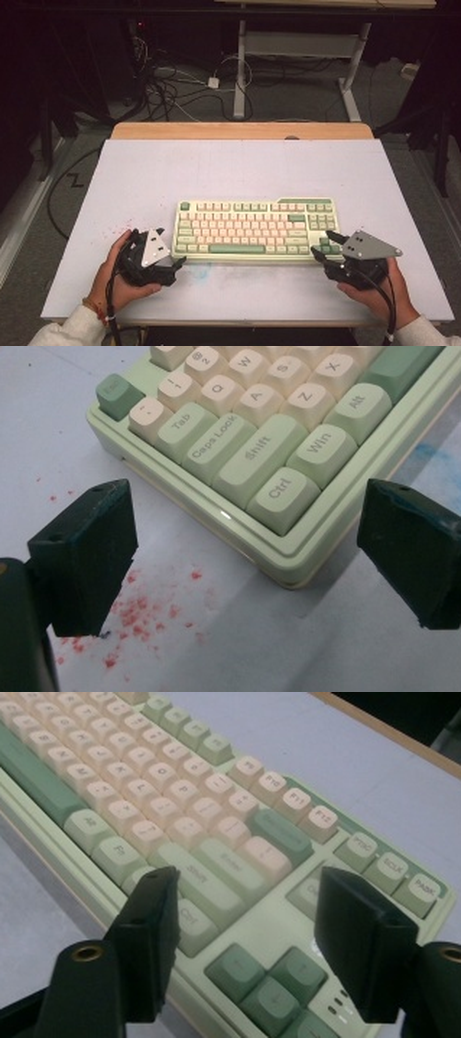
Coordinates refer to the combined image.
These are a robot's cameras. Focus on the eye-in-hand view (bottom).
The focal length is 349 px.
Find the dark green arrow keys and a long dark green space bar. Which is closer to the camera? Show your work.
Dark green arrow keys: at (274, 1000), depth ≈ 13.2 cm
Long dark green space bar: at (13, 756), depth ≈ 18.8 cm
Compare the depths: 13.2 < 18.8
Answer: dark green arrow keys
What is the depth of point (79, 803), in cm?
17.7
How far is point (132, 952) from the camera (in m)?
0.073
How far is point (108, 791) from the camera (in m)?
0.185
